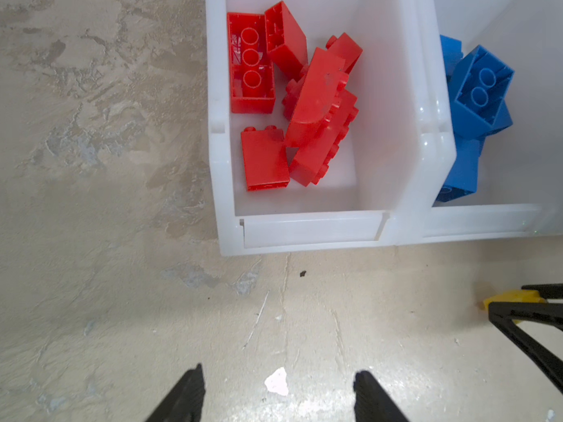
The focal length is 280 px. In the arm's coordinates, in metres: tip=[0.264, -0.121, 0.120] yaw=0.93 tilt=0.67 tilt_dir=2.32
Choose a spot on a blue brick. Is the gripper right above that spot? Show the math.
Blue brick: at (477, 84)
Where the gripper would land: (258, 337)
Offset right in the image: about 0.148 m
Offset up in the image: about 0.160 m
Image right, in the arm's axes = (cos(yaw), sin(yaw)) = (cos(0.93), sin(0.93)) = (0.598, 0.802)
Image up, in the arm's axes = (-sin(yaw), cos(yaw)) = (-0.802, 0.598)
Move = offset right * image right + offset up * image up = 0.148 * (0.598, 0.802) + 0.160 * (-0.802, 0.598) = (-0.040, 0.214) m
New position = tip + move = (0.264, -0.121) + (-0.040, 0.214) = (0.224, 0.093) m
Distance to move = sqrt((-0.040)^2 + 0.214^2) = 0.218 m
Lined up (within 0.02 m)? 0.218 >= 0.02, so no
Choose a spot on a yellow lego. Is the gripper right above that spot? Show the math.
Yellow lego: at (510, 297)
Where the gripper would land: (258, 337)
Offset right in the image: about 0.193 m
Offset up in the image: about 0.023 m
Image right, in the arm's axes = (cos(yaw), sin(yaw)) = (cos(0.93), sin(0.93)) = (0.598, 0.802)
Image up, in the arm's axes = (-sin(yaw), cos(yaw)) = (-0.802, 0.598)
Move = offset right * image right + offset up * image up = 0.193 * (0.598, 0.802) + 0.023 * (-0.802, 0.598) = (0.097, 0.169) m
New position = tip + move = (0.264, -0.121) + (0.097, 0.169) = (0.361, 0.048) m
Distance to move = sqrt(0.097^2 + 0.169^2) = 0.195 m
Lined up (within 0.02 m)? 0.195 >= 0.02, so no
